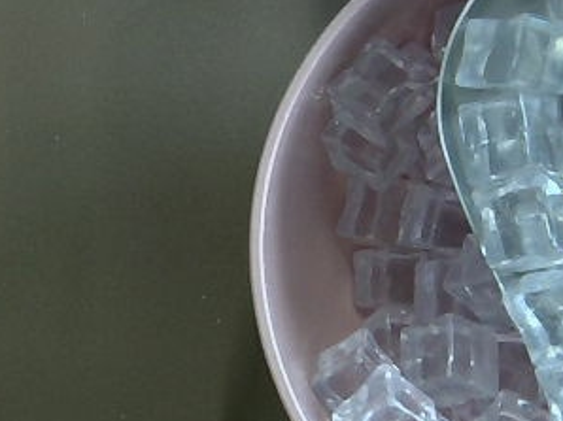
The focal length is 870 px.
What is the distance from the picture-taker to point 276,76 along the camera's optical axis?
34.7cm

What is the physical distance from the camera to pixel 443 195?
0.951ft

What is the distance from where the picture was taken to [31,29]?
34.1cm

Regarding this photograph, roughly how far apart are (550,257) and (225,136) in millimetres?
136

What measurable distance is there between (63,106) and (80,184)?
0.032 metres

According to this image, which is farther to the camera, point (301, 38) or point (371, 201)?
point (301, 38)

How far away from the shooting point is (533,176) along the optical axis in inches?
10.04

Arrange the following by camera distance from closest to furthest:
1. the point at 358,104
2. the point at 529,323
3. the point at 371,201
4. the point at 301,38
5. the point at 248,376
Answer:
the point at 529,323, the point at 358,104, the point at 371,201, the point at 248,376, the point at 301,38

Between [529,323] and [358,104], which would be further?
[358,104]

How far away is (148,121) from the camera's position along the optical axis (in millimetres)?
339

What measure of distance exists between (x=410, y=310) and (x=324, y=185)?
5.1cm

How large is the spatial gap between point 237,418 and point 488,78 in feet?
0.497

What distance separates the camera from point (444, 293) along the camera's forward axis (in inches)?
11.40

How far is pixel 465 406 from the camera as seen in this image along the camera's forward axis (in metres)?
0.274

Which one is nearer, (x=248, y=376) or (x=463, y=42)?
(x=463, y=42)

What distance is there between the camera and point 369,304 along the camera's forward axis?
31.2cm

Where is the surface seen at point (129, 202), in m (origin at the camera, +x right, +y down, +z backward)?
(-0.059, -0.003, -0.333)

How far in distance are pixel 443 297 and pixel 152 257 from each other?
0.109 meters

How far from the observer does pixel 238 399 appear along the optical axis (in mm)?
325

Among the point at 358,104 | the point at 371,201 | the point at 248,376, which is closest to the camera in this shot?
the point at 358,104

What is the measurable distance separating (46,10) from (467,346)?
20.5cm

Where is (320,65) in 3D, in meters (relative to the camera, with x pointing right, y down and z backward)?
(0.011, -0.041, -0.250)

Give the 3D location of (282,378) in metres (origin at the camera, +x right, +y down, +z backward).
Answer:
(0.000, 0.044, -0.229)
